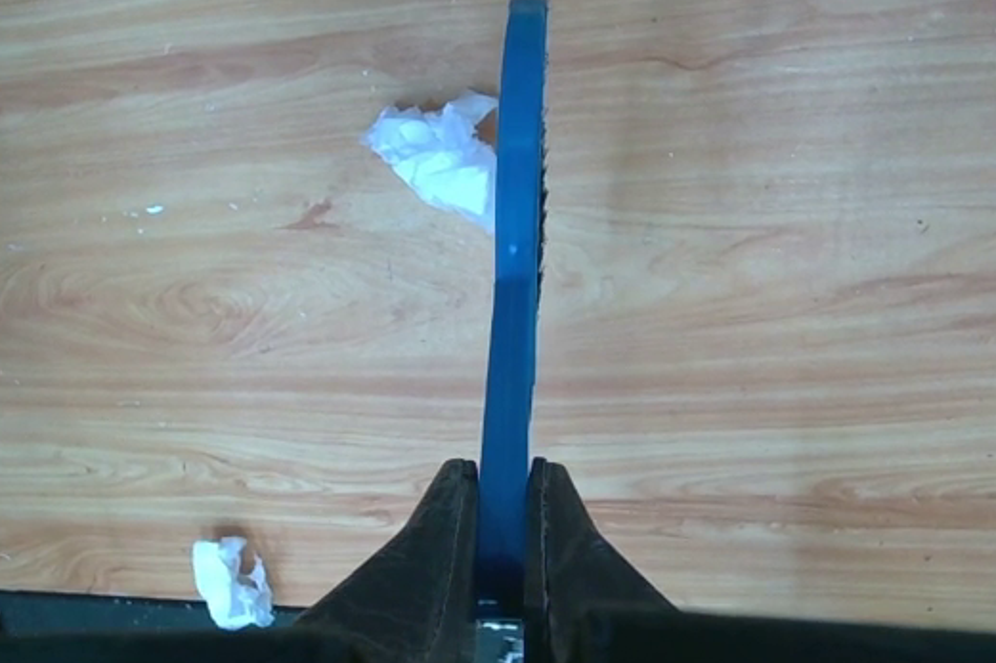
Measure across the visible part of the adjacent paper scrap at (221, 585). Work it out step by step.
True size ~ 3.2 cm
Edge pixels: (197, 589), (263, 579)
Apparent size = sqrt((263 - 197)**2 + (589 - 579)**2) = 67 px
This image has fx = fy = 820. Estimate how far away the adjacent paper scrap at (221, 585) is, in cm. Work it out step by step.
Depth = focal length * true size / apparent size = 820 * 3.2 / 67 = 39.2 cm
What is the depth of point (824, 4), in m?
0.273
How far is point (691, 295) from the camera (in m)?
0.322
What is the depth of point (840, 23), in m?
0.274
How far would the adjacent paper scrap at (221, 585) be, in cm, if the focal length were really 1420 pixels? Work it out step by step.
Depth = focal length * true size / apparent size = 1420 * 3.2 / 67 = 67.8 cm
